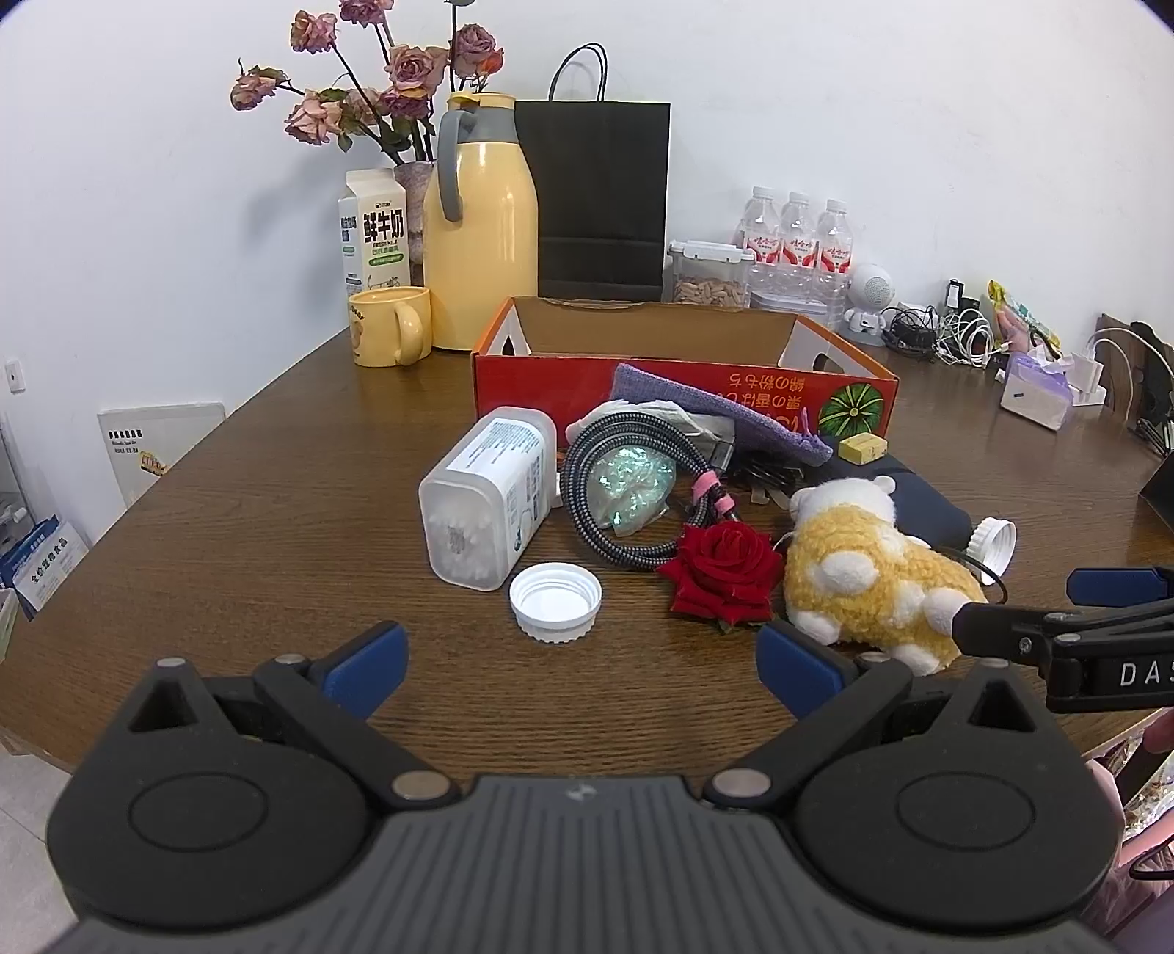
If the photo were flipped upside down, which of the translucent plastic bottle at <760, 230> or the plush toy would end up nearer the top edge? -> the plush toy
For an observer way out past the translucent plastic bottle at <760, 230> and the plush toy, facing the camera, which would be the background object, the plush toy or the translucent plastic bottle at <760, 230>? -> the plush toy
Calling sorted(objects, key=lambda o: o.y) on pixel coordinates with y pointing down, which is last, the white cap at <556, 601> or the translucent plastic bottle at <760, 230>? -> the white cap
Rotate this picture by 180°. Which side is the plush toy on relative to the white cap at <556, 601>, left or right? -> left
If I want a cropped picture showing the translucent plastic bottle at <760, 230> without the white cap at <556, 601>, should I cut from the left or right side? -> left
Which vertical edge of the picture, left or right, is nearest to the plush toy? -> right
